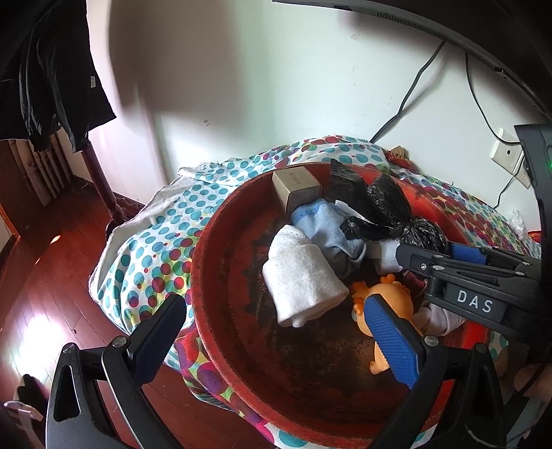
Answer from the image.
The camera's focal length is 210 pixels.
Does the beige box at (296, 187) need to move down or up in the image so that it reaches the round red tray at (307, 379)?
down
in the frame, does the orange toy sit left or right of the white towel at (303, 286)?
right
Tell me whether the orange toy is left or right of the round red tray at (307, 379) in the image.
right
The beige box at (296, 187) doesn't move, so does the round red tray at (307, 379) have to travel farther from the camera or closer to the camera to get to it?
farther
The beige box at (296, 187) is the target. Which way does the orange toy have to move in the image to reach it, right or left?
left
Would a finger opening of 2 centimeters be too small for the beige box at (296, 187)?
yes
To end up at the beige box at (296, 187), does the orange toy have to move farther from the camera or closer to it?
farther
